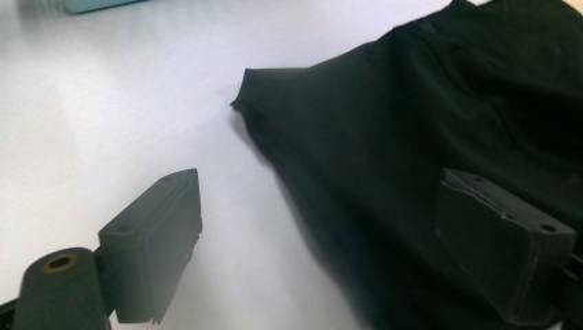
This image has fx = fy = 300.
dist the point at (453,50) to the point at (25,134)? (Unit: metres)
0.251 m
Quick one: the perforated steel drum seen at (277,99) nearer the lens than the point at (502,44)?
I can't tell, because I don't see any perforated steel drum.
